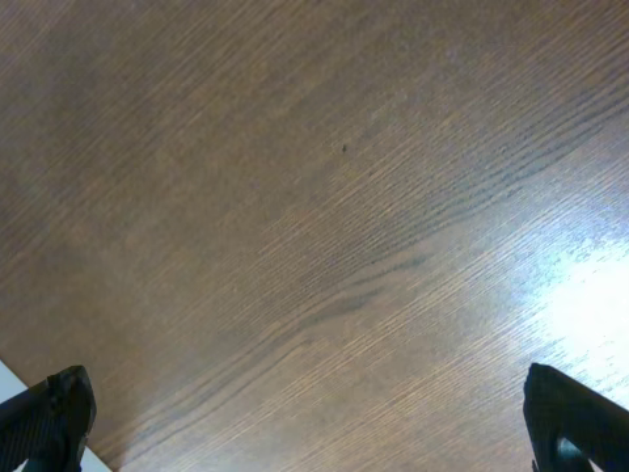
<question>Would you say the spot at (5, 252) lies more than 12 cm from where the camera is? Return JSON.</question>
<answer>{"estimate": true}</answer>
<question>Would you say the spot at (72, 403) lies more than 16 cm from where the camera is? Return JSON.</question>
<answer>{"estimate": false}</answer>
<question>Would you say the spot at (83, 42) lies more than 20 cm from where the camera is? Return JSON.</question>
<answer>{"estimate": true}</answer>
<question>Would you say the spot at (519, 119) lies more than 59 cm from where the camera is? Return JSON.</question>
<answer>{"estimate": false}</answer>
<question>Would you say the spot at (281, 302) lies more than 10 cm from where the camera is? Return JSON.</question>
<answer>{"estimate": true}</answer>
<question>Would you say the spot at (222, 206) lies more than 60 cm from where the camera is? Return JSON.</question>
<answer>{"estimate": false}</answer>
